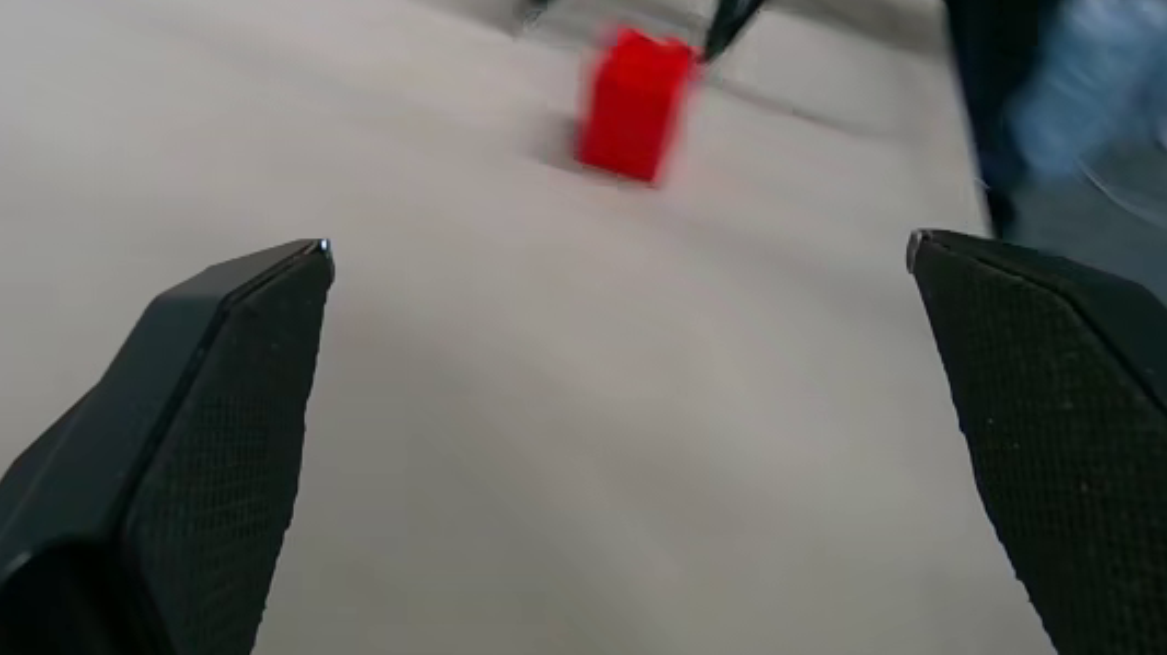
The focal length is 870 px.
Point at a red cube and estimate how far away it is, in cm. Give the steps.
Pixel: (642, 79)
Edge pixels: (611, 169), (657, 41)
Apparent size = sqrt((657 - 611)^2 + (169 - 41)^2) = 136 px
Physical size ≈ 4.4 cm
Distance = focal length * physical size / apparent size = 870 * 4.4 / 136 = 28.1 cm
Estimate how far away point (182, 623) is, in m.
0.063
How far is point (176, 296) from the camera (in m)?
0.077
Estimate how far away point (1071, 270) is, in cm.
8.0
